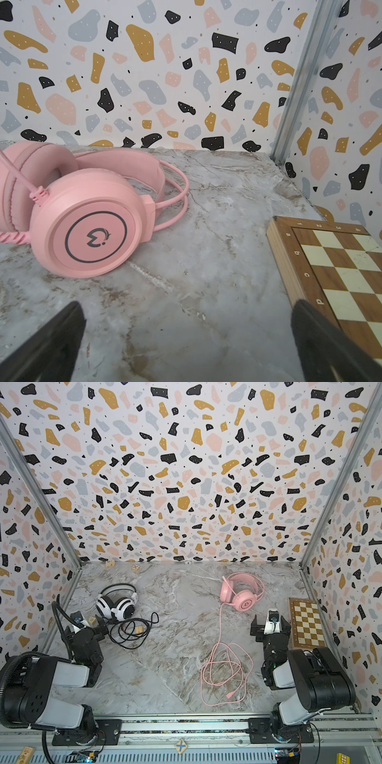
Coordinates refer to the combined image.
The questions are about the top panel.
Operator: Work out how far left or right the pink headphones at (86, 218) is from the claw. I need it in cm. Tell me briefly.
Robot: 8.4 centimeters to the left, approximately.
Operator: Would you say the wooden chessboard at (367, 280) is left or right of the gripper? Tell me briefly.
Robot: Right for the wooden chessboard at (367, 280).
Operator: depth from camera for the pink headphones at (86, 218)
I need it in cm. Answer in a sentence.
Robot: I'd say 18.1 centimeters.
